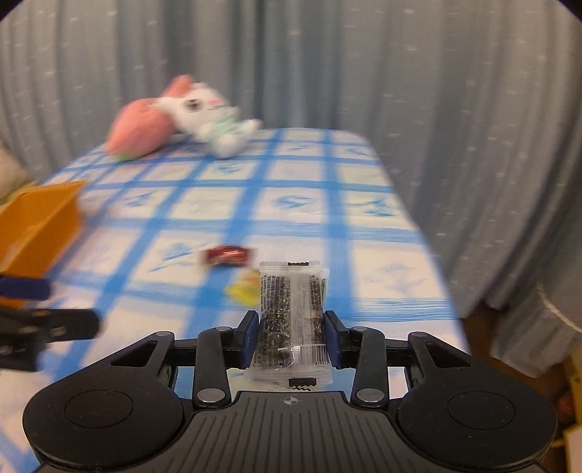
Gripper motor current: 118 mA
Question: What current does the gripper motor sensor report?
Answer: 118 mA

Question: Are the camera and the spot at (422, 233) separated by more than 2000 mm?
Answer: no

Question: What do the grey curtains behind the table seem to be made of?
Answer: They seem to be made of fabric.

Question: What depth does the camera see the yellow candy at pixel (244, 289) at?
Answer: ~243 mm

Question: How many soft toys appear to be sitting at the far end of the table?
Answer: Two soft toys

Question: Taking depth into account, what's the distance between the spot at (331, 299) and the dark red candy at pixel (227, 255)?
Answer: ~109 mm

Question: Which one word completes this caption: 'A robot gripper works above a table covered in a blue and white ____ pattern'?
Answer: Checked

